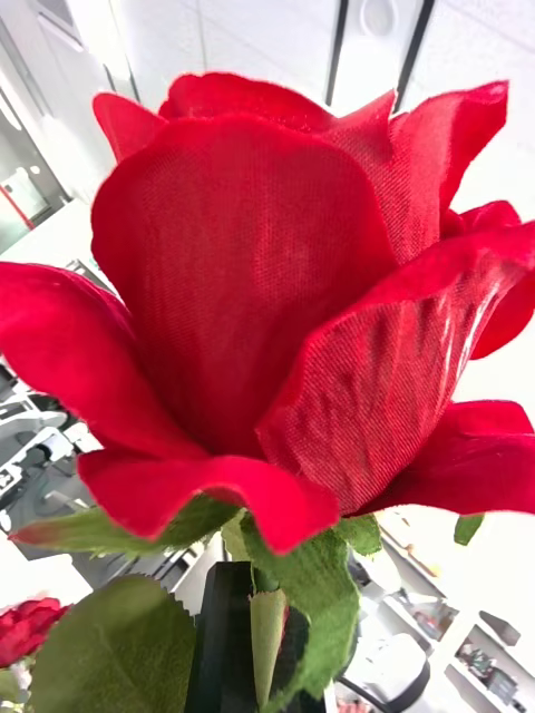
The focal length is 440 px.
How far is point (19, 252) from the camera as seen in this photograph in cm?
621.9

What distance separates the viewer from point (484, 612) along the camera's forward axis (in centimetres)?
469.4

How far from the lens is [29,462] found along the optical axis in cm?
180.7

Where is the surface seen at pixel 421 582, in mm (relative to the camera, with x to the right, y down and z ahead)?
(1718, 2477, 4751)

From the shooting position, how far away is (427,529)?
4.82 m

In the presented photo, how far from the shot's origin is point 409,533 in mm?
4822

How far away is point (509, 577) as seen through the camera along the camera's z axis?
185.73 inches

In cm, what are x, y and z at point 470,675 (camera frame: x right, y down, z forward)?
(216.7, 336.7, 455.1)

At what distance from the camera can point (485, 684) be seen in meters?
4.54

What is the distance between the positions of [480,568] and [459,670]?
1053 millimetres

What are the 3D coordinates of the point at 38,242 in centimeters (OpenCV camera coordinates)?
(-328.0, -166.1, 628.6)

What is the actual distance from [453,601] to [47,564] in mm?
5151

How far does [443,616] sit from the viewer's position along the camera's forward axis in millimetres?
4645

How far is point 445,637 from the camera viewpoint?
4.58m
